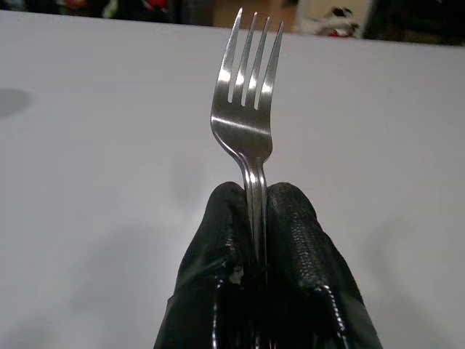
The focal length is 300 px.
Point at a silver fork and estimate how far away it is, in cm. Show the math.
Position in the image: (240, 123)
Endpoints: (214, 135), (271, 139)
Apparent size = sqrt((271 - 214)^2 + (139 - 135)^2) = 57 px
Actual size: about 2.2 cm
Distance = focal length * actual size / apparent size = 300 * 2.2 / 57 = 11.6 cm
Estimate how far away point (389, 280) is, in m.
0.187
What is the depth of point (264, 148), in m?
0.111
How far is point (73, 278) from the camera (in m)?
0.174
